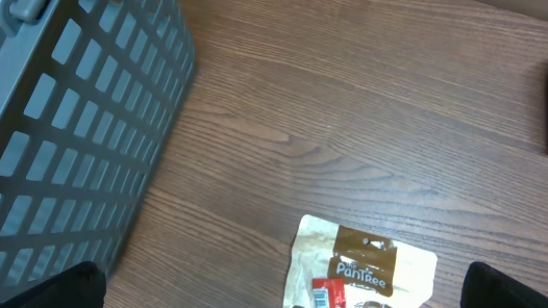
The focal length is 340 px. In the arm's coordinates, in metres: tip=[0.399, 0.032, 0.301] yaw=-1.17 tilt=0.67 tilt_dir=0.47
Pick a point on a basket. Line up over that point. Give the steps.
Basket: pixel (59, 110)
Going straight down, the gripper lands at: (290, 245)
Gap right in the picture ≈ -0.143 m
Gap up in the picture ≈ 0.088 m
Picture right, in the arm's axes = (cos(yaw), sin(yaw)) = (cos(-1.17), sin(-1.17)) = (0.390, -0.921)
Picture up, in the arm's axes = (-sin(yaw), cos(yaw)) = (0.921, 0.390)
Move = gap right × picture right + gap up × picture up = -0.143 × (0.390, -0.921) + 0.088 × (0.921, 0.390) = (0.025, 0.166) m
New position = tip + move = (0.399, 0.032) + (0.025, 0.166) = (0.424, 0.198) m
Distance to move = √(0.025² + 0.166²) = 0.168 m
Lined up before moving (within 0.02 m)? 0.168 ≥ 0.02, so no
